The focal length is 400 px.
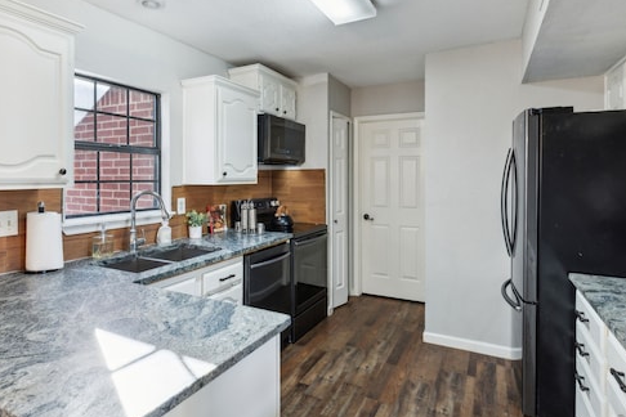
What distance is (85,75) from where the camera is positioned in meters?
2.25

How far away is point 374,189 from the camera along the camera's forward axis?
4.65 metres

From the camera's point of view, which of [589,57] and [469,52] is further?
[469,52]

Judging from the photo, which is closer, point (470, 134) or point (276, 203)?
point (470, 134)

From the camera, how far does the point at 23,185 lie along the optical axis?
1.62 meters

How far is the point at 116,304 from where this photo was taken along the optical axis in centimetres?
146

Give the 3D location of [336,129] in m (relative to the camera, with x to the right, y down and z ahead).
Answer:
(0.24, -0.85, 4.23)

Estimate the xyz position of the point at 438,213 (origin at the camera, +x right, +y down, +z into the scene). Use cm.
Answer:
(101, 3, 335)

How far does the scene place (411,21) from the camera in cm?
263

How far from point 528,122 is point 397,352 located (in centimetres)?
198

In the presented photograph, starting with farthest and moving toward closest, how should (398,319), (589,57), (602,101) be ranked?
1. (398,319)
2. (602,101)
3. (589,57)

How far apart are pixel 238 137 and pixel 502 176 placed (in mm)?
1992

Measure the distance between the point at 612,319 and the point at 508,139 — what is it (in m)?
1.86

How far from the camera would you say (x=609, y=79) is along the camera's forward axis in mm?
2790

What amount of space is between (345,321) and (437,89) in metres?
2.25

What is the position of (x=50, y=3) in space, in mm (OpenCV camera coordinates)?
(-1423, -1115, 1963)

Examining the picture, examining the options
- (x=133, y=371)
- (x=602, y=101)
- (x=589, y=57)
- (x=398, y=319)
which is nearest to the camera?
(x=133, y=371)

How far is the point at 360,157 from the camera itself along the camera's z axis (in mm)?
4658

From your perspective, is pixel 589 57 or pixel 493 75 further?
pixel 493 75

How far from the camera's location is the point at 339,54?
10.8ft

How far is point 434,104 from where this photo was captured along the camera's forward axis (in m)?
3.30

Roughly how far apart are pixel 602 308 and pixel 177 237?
249 centimetres

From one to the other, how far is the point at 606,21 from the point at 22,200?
294 cm
